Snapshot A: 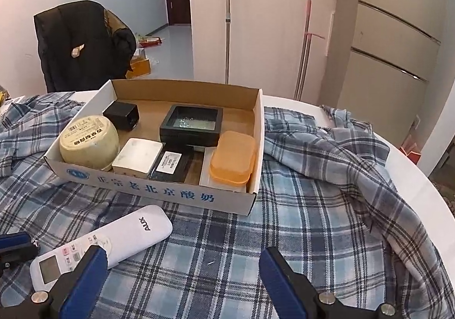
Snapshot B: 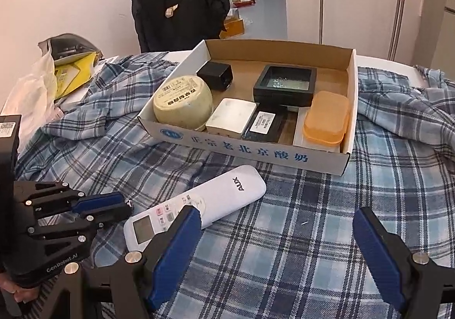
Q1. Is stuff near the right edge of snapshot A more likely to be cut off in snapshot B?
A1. Yes

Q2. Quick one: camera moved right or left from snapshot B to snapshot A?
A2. Right

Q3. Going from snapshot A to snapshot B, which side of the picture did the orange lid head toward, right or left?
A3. Right

